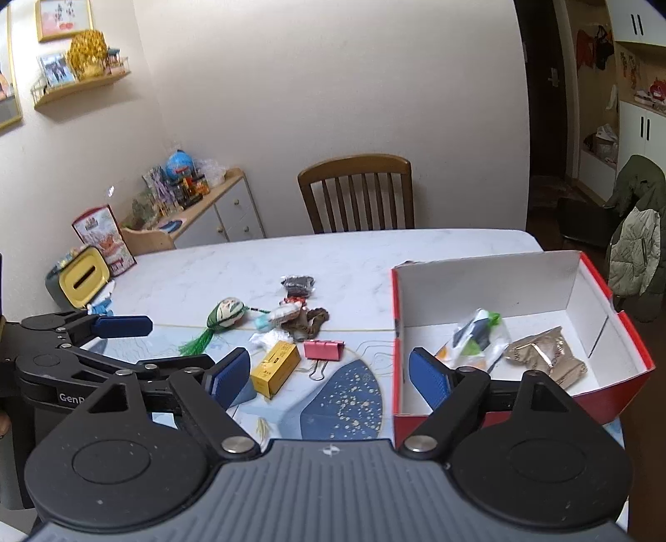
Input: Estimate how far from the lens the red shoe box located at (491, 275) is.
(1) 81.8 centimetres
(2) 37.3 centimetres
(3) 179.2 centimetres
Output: 2
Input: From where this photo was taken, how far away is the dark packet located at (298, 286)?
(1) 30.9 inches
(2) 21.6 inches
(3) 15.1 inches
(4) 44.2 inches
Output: 2
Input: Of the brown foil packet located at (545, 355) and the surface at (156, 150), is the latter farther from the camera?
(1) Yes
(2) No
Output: 1
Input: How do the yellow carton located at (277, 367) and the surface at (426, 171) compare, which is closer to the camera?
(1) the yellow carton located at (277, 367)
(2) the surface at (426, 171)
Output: 1
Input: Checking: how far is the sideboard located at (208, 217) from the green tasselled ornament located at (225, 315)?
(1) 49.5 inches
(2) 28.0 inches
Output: 2
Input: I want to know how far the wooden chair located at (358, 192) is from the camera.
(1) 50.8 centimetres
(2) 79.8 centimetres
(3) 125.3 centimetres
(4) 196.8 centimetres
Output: 3
